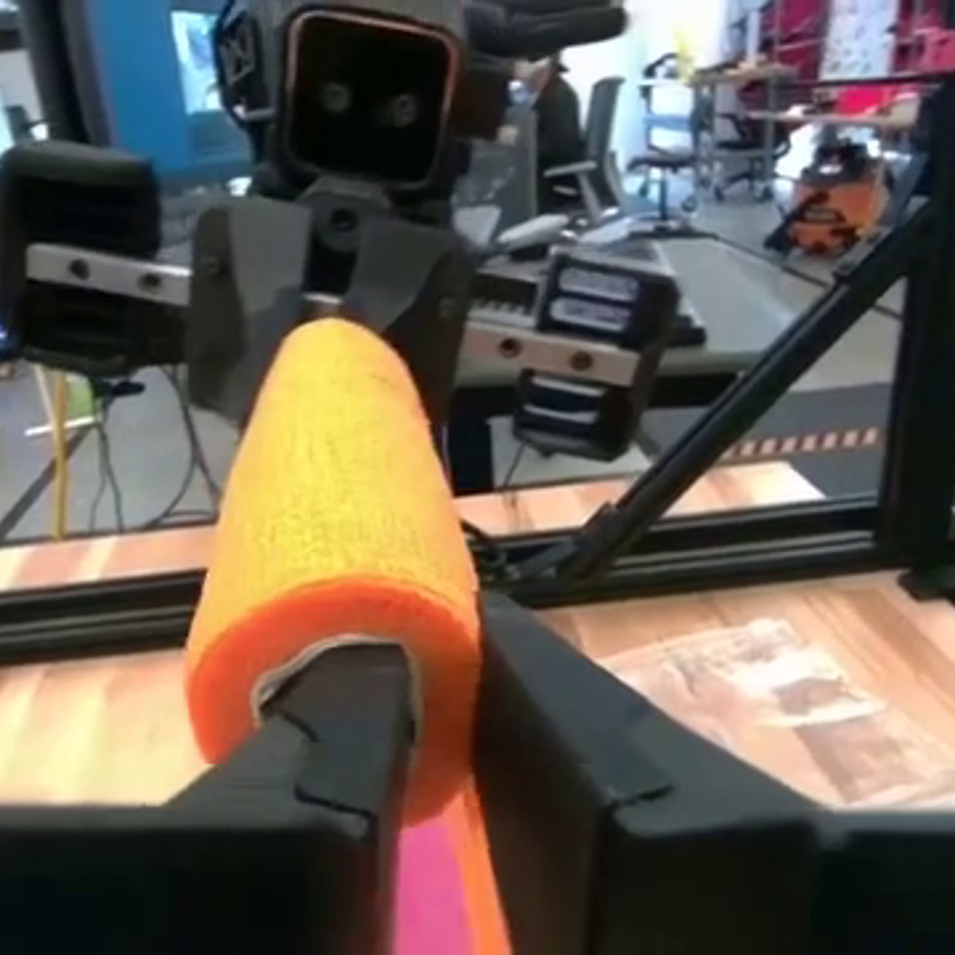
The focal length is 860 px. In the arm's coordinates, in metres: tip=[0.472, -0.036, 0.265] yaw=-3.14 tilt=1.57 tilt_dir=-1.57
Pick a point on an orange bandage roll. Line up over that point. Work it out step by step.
Orange bandage roll: at (338, 553)
Going straight down, the gripper lands at: (444, 635)
Offset right in the image ≈ -0.011 m
Offset up in the image ≈ -0.013 m (as if seen from straight overhead; perspective puts the point's pixel above the landing spot)
Image right, in the arm's axes = (cos(yaw), sin(yaw)) = (cos(-3.14), sin(-3.14)) = (-1.000, -0.002)
Image up, in the arm's axes = (-sin(yaw), cos(yaw)) = (0.002, -1.000)
Move = offset right · image right + offset up · image up = -0.011 · (-1.000, -0.002) + (-0.013) · (0.002, -1.000) = (0.011, 0.013) m
New position = tip + move = (0.472, -0.036) + (0.011, 0.013) = (0.483, -0.023) m
Length of the move = √(0.011² + 0.013²) = 0.017 m
Already lined up (within 0.02 m)? 0.017 < 0.02, so yes
